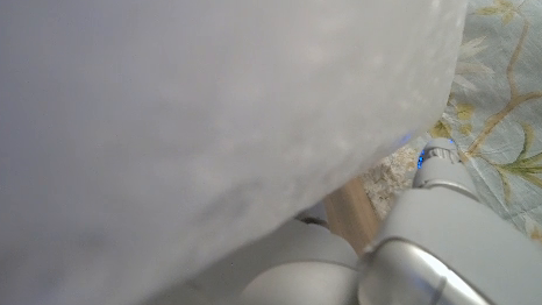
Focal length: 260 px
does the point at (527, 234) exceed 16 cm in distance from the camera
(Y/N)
Y
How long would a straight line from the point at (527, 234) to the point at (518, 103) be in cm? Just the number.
17.3
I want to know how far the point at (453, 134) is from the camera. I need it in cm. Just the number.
39.8
